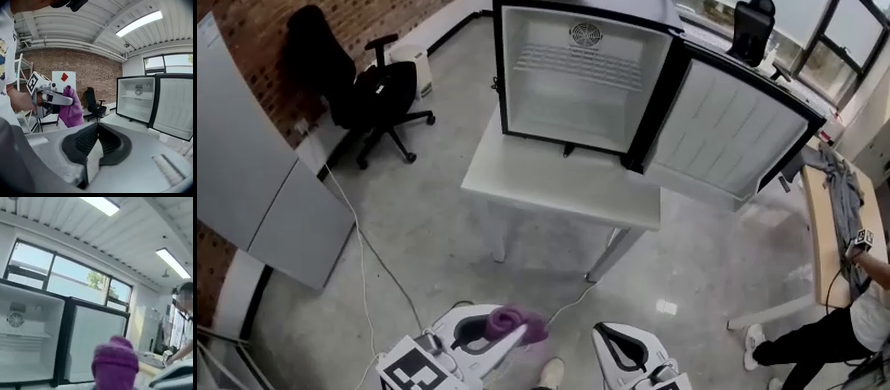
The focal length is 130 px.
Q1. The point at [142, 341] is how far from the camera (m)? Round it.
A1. 3.0 metres

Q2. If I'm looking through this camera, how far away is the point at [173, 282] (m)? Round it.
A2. 3.4 metres

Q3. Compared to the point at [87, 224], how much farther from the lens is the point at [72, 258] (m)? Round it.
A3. 0.8 metres

